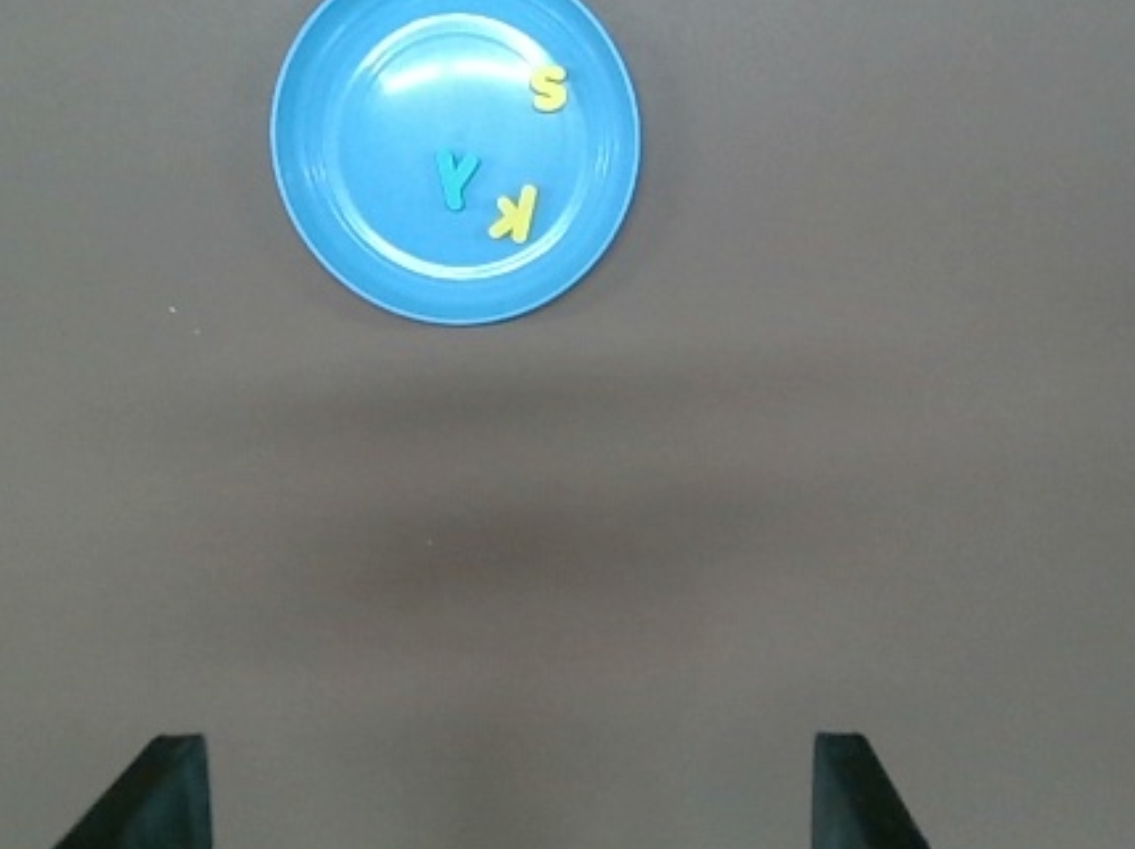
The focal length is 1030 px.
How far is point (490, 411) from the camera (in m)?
0.609
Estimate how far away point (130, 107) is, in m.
0.564
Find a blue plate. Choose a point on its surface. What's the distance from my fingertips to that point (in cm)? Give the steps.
Where the fingertips would meet: pixel (515, 756), depth ≈ 16.4 cm
Blue plate: pixel (456, 125), depth ≈ 56.5 cm
Forward = object depth − fingertip depth = 56.5 − 16.4 = 40.1 cm
Right of the fingertips ≈ -5.8 cm
Down from the fingertips ≈ -19.6 cm
Straight-line distance = √(forward² + right² + down²) = √(40.1² + (-5.8)² + (-19.6)²) = 45.0 cm
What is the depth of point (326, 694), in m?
0.644
